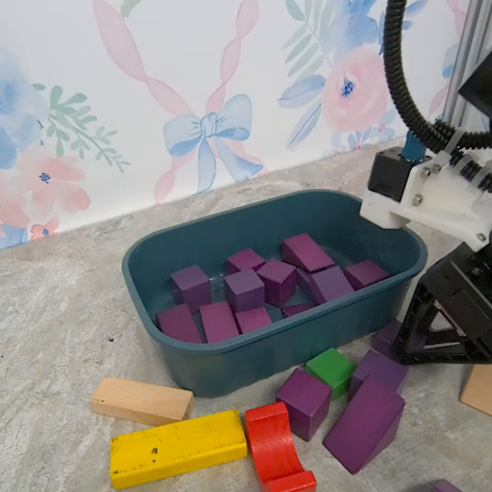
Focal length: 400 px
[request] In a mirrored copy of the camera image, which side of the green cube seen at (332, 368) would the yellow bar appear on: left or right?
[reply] right
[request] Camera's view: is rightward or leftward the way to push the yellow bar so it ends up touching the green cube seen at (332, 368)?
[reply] rightward
